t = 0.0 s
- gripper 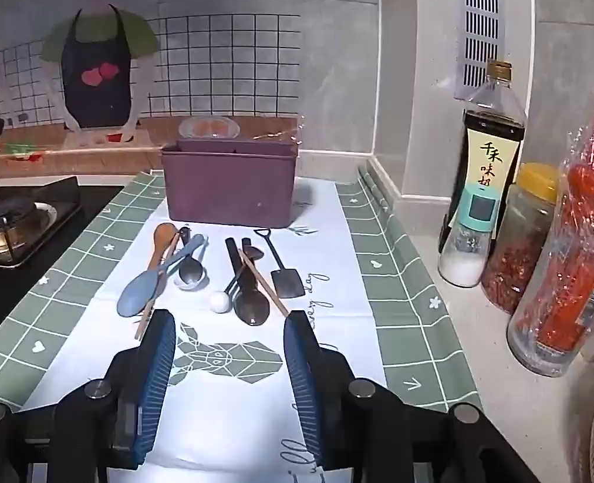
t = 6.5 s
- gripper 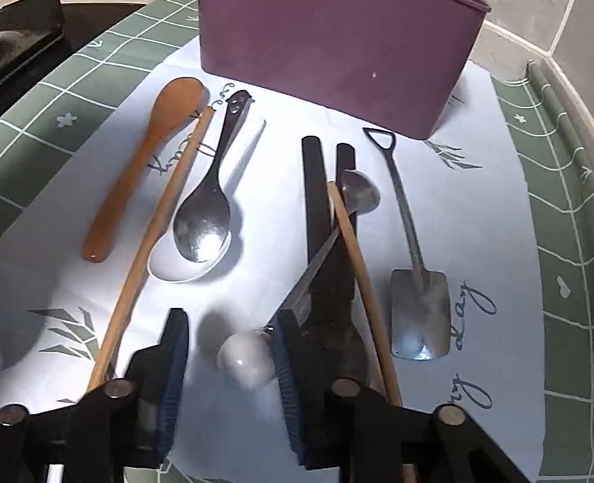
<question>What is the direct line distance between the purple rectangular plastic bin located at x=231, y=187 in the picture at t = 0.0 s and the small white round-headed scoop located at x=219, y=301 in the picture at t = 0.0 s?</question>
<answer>about 186 mm</answer>
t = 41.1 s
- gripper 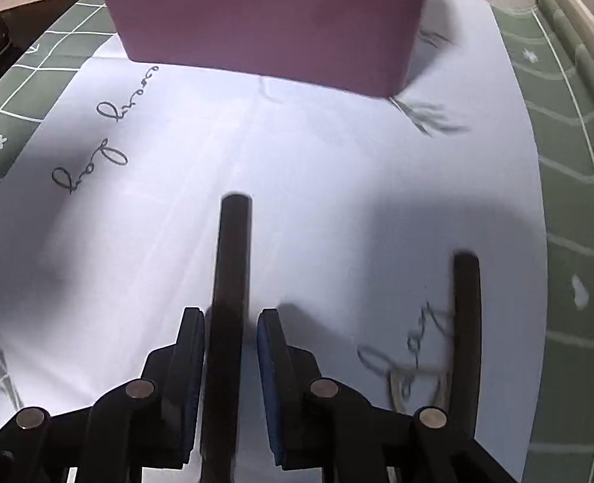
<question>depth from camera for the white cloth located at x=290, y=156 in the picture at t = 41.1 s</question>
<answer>about 165 mm</answer>
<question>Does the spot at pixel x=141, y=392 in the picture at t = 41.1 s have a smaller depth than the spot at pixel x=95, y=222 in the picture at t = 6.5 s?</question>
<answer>yes</answer>
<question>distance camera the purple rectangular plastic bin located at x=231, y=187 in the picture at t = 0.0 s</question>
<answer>about 482 mm</answer>
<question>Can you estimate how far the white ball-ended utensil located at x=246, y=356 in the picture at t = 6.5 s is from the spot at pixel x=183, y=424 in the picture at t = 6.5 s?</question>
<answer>about 36 mm</answer>
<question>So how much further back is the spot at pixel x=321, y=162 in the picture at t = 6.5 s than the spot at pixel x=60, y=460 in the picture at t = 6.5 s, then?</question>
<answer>about 147 mm</answer>
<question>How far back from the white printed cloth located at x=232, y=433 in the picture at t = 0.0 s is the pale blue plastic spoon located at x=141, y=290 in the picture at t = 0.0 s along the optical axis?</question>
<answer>about 109 mm</answer>
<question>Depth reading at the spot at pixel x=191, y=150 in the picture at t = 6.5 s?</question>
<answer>about 193 mm</answer>
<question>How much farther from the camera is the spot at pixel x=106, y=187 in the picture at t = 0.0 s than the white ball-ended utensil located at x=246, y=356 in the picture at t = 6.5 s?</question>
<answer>462 mm</answer>
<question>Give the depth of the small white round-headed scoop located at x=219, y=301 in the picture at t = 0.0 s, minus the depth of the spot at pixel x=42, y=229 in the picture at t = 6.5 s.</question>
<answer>203 mm</answer>
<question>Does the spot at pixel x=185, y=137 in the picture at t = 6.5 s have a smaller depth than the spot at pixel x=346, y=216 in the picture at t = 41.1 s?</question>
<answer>no</answer>
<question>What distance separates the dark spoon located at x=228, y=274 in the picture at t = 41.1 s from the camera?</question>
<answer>about 139 mm</answer>
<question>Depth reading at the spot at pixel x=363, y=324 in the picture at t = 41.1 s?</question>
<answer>about 132 mm</answer>
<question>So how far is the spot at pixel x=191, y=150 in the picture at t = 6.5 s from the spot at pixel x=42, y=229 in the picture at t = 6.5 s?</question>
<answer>about 94 mm</answer>
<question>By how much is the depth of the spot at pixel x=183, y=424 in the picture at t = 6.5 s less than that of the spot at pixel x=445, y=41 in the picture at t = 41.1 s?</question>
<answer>95 mm</answer>
